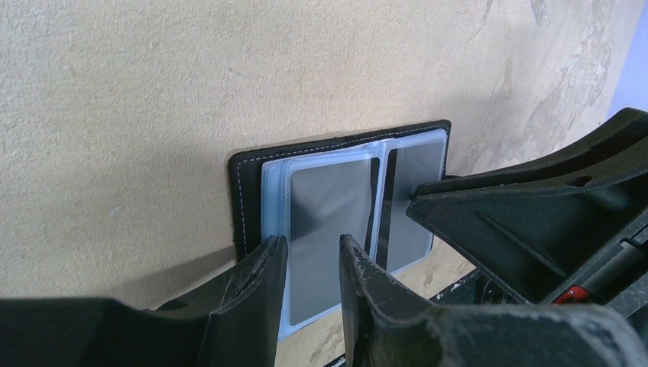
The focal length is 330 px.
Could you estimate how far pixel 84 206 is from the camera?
0.343 ft

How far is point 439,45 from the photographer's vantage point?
0.641ft

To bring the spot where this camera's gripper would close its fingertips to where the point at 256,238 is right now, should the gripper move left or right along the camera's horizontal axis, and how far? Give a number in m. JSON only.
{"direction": "left", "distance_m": 0.025}

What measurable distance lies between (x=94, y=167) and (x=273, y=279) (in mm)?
68

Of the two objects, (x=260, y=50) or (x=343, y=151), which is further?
(x=343, y=151)

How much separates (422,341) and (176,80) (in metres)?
0.111

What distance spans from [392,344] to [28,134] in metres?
0.110

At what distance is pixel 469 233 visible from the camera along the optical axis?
0.175 metres

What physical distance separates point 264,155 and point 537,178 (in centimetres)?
14.3

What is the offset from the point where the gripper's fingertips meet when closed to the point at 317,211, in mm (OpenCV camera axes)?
(2, -13, 14)

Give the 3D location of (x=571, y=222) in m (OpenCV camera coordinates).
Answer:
(0.114, 0.017, 0.153)

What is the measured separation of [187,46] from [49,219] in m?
0.070

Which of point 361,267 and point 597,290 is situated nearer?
point 361,267

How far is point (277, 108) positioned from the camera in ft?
0.456

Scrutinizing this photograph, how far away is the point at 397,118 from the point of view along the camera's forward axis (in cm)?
19.1

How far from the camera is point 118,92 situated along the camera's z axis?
0.102 meters

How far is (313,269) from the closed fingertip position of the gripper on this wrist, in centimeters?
2.9

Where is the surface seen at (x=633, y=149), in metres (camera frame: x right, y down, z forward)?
(0.133, -0.016, 0.142)

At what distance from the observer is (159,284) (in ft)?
0.420

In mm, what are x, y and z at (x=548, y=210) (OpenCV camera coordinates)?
(105, 11, 156)

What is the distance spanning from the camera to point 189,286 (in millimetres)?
137

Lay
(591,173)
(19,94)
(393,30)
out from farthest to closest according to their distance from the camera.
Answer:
(393,30)
(591,173)
(19,94)

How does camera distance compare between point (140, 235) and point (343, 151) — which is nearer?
point (140, 235)

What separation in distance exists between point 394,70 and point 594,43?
1.145ft

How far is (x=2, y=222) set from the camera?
93mm

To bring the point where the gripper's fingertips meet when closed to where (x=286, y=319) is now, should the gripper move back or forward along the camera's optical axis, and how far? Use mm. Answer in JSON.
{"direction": "forward", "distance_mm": 19}

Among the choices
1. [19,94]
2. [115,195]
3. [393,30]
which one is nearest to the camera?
[19,94]
